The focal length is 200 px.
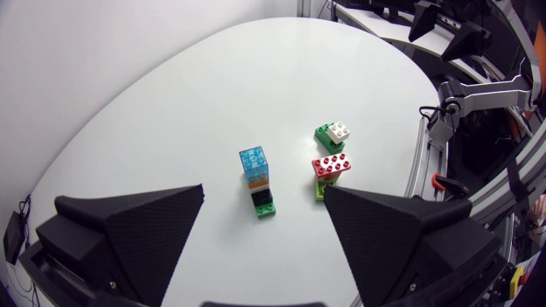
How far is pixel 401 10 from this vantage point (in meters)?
0.872

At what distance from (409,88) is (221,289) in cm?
73.8

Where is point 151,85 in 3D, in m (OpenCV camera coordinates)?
(-0.408, -0.224, 0.551)

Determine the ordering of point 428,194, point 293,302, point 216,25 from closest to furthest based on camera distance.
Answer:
point 293,302 → point 428,194 → point 216,25

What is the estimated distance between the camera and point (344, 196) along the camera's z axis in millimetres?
97

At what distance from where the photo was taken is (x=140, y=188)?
1.148ft

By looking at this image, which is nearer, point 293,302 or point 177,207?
point 177,207

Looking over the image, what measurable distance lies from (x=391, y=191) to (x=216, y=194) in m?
0.340

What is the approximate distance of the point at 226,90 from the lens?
510 mm

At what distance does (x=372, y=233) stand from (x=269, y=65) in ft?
1.955

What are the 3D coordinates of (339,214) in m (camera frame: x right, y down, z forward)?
(0.037, 0.034, 0.102)

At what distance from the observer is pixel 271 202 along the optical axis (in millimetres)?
324

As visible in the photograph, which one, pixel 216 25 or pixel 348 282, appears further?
pixel 216 25

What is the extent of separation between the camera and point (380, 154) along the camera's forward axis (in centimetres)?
39.0

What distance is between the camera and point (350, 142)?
0.410 meters

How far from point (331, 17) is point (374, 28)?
54.3cm

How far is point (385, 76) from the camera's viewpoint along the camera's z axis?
21.88 inches

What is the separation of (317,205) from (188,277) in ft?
0.840

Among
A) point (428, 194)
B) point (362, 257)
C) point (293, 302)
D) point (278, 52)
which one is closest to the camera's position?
point (362, 257)

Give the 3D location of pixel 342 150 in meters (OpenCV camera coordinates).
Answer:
(0.146, -0.006, 0.400)

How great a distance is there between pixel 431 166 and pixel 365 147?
165 mm

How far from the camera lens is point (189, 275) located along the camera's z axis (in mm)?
265
